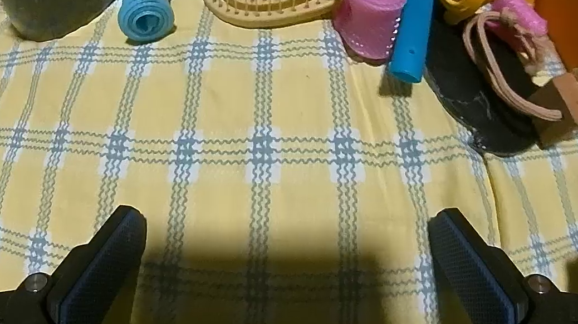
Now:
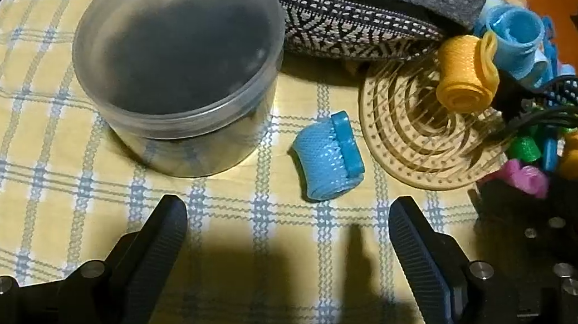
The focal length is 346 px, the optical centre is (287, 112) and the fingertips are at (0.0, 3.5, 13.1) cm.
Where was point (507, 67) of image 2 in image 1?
out of view
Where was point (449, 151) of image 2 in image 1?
out of view
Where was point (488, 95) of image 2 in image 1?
out of view
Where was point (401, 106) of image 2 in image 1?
out of view
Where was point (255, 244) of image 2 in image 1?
[73, 78]
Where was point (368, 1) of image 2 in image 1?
out of view
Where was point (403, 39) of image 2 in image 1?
out of view
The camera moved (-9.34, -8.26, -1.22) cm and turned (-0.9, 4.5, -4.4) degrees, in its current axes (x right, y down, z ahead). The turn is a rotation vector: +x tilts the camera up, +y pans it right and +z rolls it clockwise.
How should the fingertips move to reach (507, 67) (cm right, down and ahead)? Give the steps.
Match in image 1: out of view, so can't triangulate
Depth by eye ~ 15.0 cm
Right of the camera ~ 11.2 cm
Down from the camera ~ -2.3 cm
From the fingertips = (right, down, depth) - fingertips = (11.2, -2.3, 15.0) - (0.0, 3.5, 13.1) = (11.2, -5.8, 1.9) cm
Would closing now pinch that exact spot? no
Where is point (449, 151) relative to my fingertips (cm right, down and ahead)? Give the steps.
Match in image 1: out of view, so can't triangulate
Depth by eye ~ 17.0 cm
Right of the camera ~ 8.7 cm
Down from the camera ~ 2.1 cm
From the fingertips = (right, down, depth) - fingertips = (8.7, 2.1, 17.0) - (0.0, 3.5, 13.1) = (8.7, -1.4, 3.9) cm
Would closing now pinch that exact spot? no
